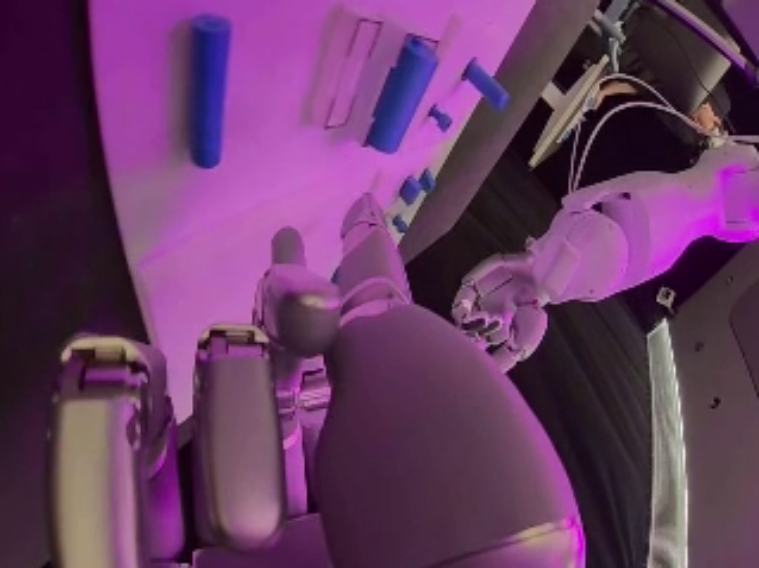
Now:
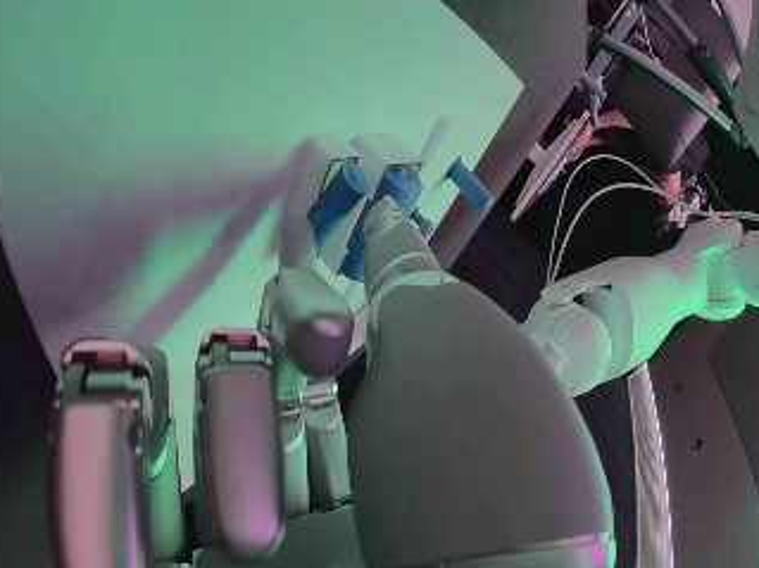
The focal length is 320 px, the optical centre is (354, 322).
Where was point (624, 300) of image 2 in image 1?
[641, 209]
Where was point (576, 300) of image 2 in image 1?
[595, 208]
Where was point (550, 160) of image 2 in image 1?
[569, 106]
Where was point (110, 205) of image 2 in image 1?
[183, 27]
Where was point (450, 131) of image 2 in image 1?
[464, 30]
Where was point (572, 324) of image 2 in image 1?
[589, 227]
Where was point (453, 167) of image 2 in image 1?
[469, 67]
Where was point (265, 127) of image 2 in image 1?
out of view
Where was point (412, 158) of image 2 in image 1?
[430, 35]
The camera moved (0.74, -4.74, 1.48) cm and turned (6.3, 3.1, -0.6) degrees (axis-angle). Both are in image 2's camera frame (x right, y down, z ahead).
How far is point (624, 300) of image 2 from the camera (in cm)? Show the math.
In image 1: (641, 209)
Lens distortion: too large to triangulate
Estimated depth ≈ 28.0 cm
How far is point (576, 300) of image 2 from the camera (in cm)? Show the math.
In image 1: (595, 208)
Lens distortion: too large to triangulate
Estimated depth ≈ 31.1 cm
